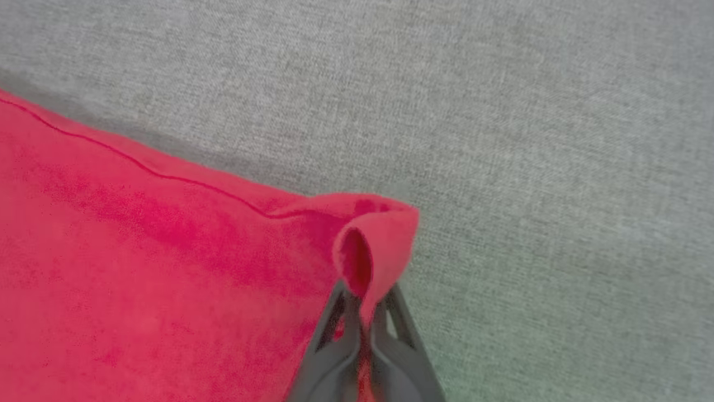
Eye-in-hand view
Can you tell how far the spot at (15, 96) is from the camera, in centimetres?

Close to 14.1 centimetres.

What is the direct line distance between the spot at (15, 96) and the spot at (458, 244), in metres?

0.165 metres

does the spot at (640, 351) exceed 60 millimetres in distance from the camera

Yes

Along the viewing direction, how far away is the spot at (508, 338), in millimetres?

131 millimetres, roughly.

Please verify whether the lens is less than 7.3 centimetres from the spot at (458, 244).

No

